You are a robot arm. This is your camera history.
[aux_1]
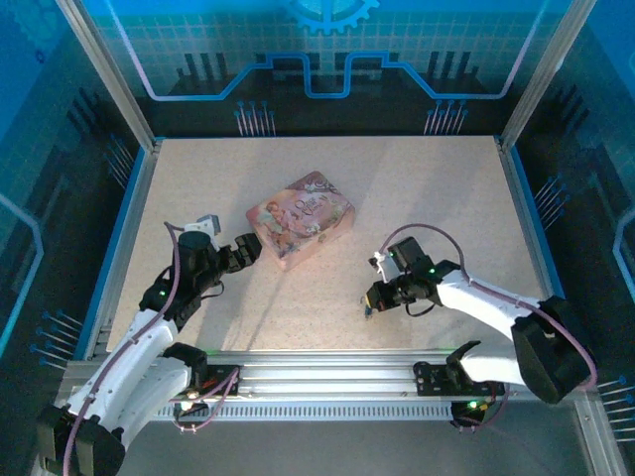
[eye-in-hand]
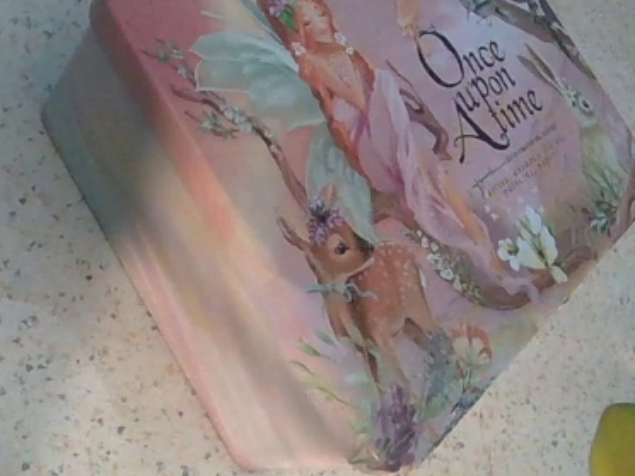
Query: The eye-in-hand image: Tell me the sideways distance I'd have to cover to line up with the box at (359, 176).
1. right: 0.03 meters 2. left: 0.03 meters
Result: 1
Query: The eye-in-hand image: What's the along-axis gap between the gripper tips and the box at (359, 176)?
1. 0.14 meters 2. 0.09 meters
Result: 1
